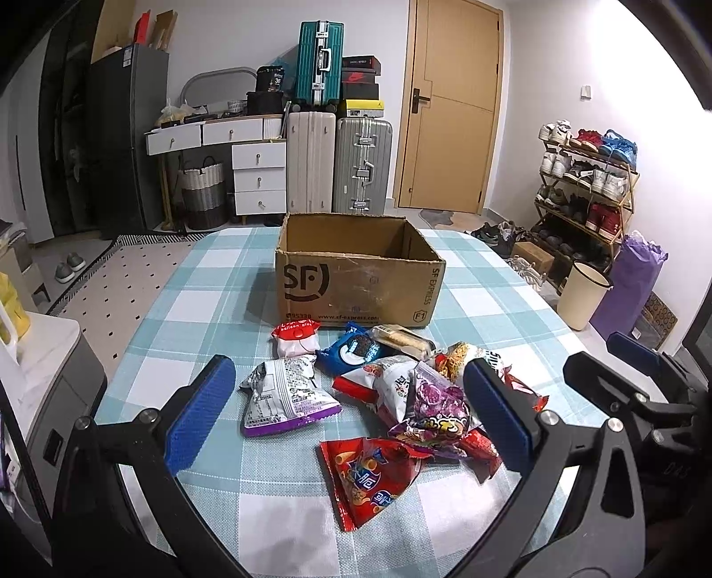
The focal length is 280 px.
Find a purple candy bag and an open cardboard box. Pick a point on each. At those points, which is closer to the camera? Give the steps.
Purple candy bag: pixel (438, 409), depth ≈ 20.3 cm
Open cardboard box: pixel (358, 271), depth ≈ 31.5 cm
Depths: 20.3 < 31.5
Closer to the camera: purple candy bag
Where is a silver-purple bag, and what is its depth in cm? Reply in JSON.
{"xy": [285, 400], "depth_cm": 21.6}
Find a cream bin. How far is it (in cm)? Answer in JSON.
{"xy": [583, 300], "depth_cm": 96.7}
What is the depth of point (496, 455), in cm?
18.5
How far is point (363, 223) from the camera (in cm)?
44.5
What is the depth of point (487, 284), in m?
0.487
